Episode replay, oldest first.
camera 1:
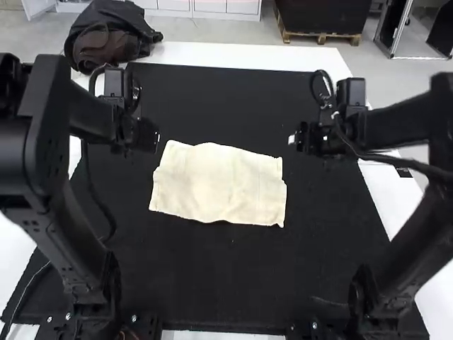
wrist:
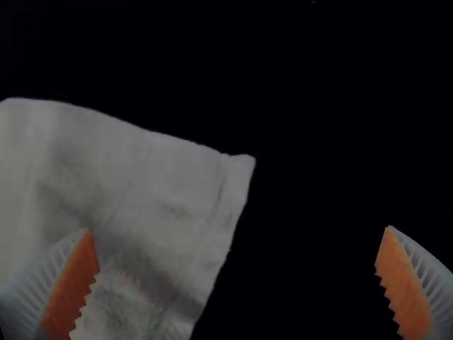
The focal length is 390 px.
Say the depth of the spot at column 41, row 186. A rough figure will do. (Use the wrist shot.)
269 mm

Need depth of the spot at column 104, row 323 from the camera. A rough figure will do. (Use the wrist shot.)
230 mm

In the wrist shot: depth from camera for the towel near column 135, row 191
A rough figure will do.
269 mm

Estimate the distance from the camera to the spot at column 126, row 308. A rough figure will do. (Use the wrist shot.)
232 mm

